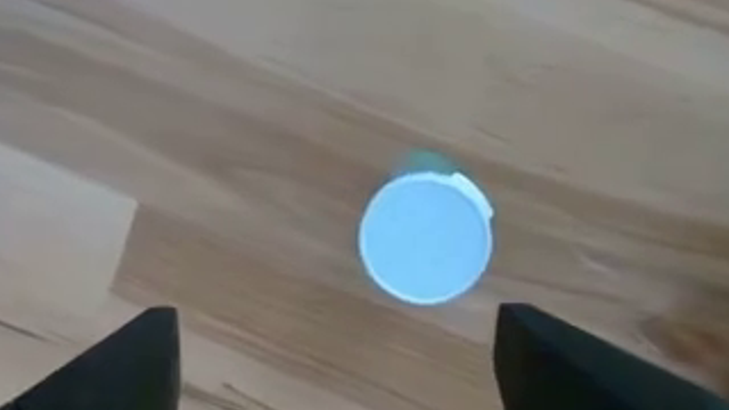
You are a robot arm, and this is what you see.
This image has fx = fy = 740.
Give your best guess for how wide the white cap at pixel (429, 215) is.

1.0 inches

